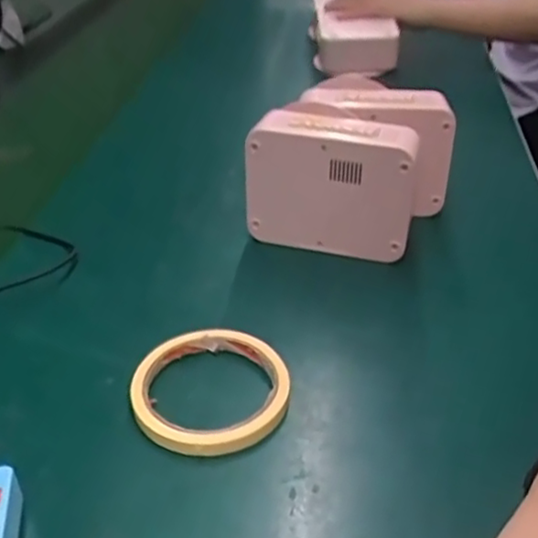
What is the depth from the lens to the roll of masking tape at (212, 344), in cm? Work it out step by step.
Edge pixels: (129, 393), (290, 393)
True span across the line of sight: about 9.7 cm
Apparent span = 290 - 129 = 161 px
Focal length: about 670 px
Depth = focal length * true span / apparent span = 670 * 9.7 / 161 = 40.4 cm
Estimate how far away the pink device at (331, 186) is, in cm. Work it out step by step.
Edge pixels: (244, 185), (415, 185)
True span across the line of sight: about 13.3 cm
Apparent span = 415 - 244 = 171 px
Depth = focal length * true span / apparent span = 670 * 13.3 / 171 = 52.1 cm
